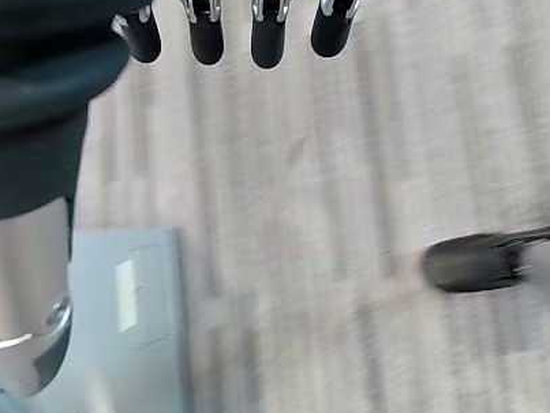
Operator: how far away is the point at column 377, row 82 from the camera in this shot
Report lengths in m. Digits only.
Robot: 0.622
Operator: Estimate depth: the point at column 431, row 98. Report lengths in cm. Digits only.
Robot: 60.1
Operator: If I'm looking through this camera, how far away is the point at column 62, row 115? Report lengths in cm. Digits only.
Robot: 5.4
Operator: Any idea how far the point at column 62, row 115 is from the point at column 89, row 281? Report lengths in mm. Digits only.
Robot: 497
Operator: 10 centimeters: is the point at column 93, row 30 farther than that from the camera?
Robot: Nope.
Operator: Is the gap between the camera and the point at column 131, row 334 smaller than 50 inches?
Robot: Yep.
